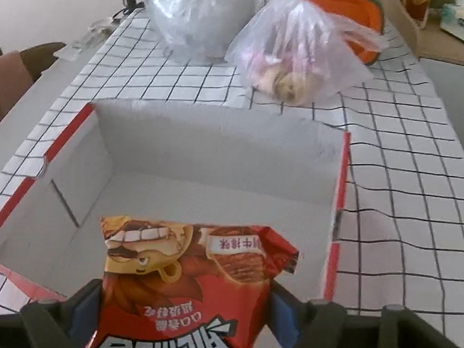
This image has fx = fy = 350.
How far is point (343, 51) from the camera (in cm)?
38.8
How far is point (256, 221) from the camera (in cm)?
35.6
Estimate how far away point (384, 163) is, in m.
0.378
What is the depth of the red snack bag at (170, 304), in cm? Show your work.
Physical size ≈ 5.7 cm
Endpoints: (101, 299), (265, 311)
Apparent size = √((265 - 101)² + (311 - 299)²) = 164 px
Distance = focal length · physical size / apparent size = 350 · 5.7 / 164 = 12.2 cm
